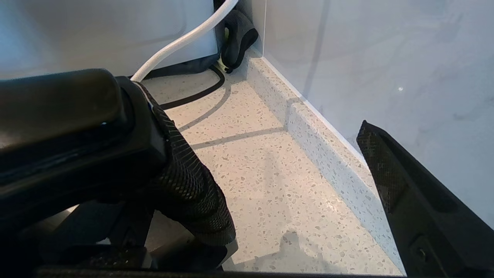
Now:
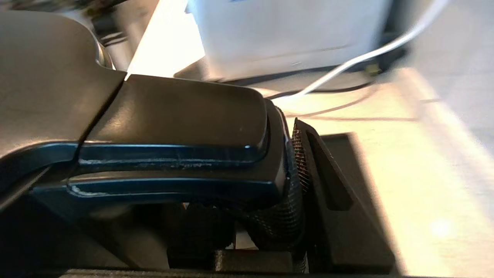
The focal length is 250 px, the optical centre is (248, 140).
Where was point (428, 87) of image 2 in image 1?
[288, 82]
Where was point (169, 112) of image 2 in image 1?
moved
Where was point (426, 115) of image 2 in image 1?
[293, 121]
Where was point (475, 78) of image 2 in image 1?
[338, 62]
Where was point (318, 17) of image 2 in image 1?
out of view
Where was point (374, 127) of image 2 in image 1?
[229, 153]
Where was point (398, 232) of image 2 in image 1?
out of view
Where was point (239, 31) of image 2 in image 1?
out of view
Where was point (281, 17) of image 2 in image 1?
out of view
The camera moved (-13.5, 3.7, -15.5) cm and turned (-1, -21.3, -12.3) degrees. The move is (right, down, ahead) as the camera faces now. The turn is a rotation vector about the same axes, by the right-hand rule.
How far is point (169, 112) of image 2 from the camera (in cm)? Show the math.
In image 1: it moved, so can't triangulate
Depth ≈ 6.7 cm
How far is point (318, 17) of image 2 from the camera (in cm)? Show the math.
In image 1: out of view, so can't triangulate
Depth ≈ 44.4 cm
